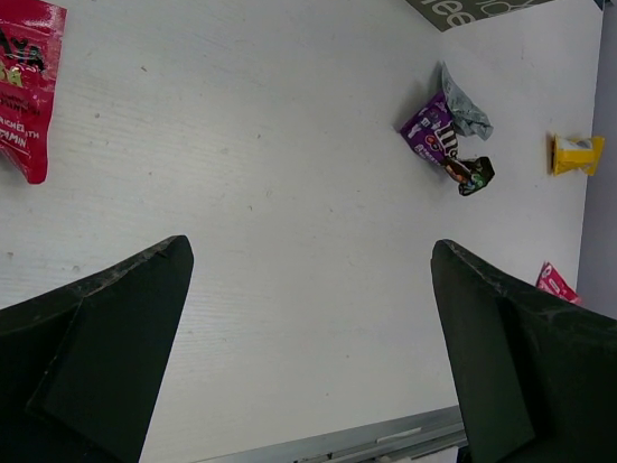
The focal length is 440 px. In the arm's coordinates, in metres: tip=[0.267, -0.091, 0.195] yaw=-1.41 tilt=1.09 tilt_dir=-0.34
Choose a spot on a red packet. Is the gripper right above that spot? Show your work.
Red packet: at (18, 28)
Where the gripper would land: (131, 226)
Offset right in the picture ≈ -0.063 m
Offset up in the picture ≈ 0.110 m
Picture right, in the arm's axes = (cos(yaw), sin(yaw)) = (cos(-1.41), sin(-1.41)) = (0.160, -0.987)
Picture up, in the arm's axes = (-sin(yaw), cos(yaw)) = (0.987, 0.160)
Move = offset right * picture right + offset up * picture up = -0.063 * (0.160, -0.987) + 0.110 * (0.987, 0.160) = (0.098, 0.080) m
Goal = tip + move = (0.267, -0.091) + (0.098, 0.080) = (0.365, -0.011) m
Distance to move = sqrt(0.098^2 + 0.080^2) = 0.127 m
Lined up (within 0.02 m)? 0.127 >= 0.02, so no
